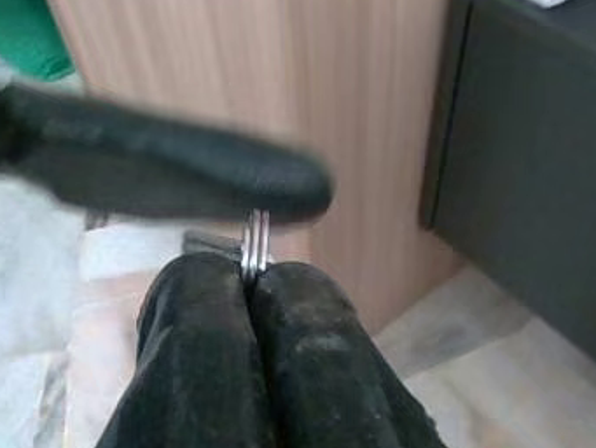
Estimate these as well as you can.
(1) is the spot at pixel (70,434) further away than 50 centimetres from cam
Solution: yes
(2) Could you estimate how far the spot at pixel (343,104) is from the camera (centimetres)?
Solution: Approximately 60.6 centimetres.
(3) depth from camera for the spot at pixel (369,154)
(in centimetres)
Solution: It's 67.5 centimetres away.
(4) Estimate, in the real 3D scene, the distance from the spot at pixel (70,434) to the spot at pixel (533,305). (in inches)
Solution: 25.4 inches or so.
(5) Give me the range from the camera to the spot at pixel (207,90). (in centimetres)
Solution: It's 73.3 centimetres away.
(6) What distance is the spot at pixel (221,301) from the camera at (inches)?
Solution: 3.1 inches.
